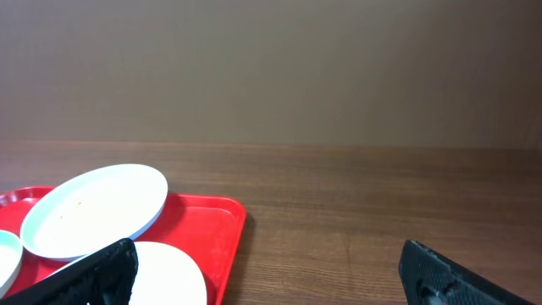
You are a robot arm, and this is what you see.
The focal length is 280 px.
Along the gripper's pointing direction, how far is the fingertip plane from the clean-looking plate at 100,210?
(a) 10.2 inches
(b) 19.8 inches
(c) 38.6 inches
=> (a)
Would the gripper have to move left or right to meet the clean-looking plate at 100,210?
(a) right
(b) left
=> (b)
